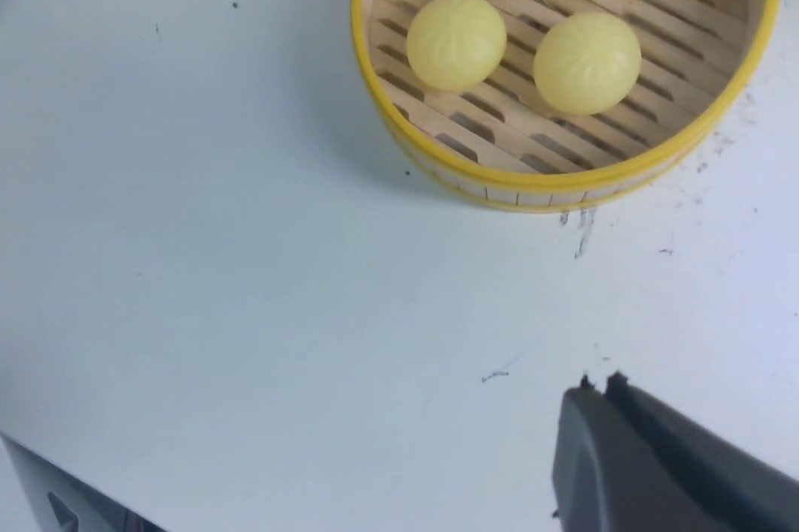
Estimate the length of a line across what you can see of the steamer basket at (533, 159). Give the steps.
Actual size ≈ 18.0 cm
Opposite edges: (375, 102), (732, 102)
Apparent size = 732 - 375 = 357 px
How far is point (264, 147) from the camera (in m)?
0.48
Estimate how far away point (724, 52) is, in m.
0.38
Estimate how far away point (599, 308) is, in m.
0.40
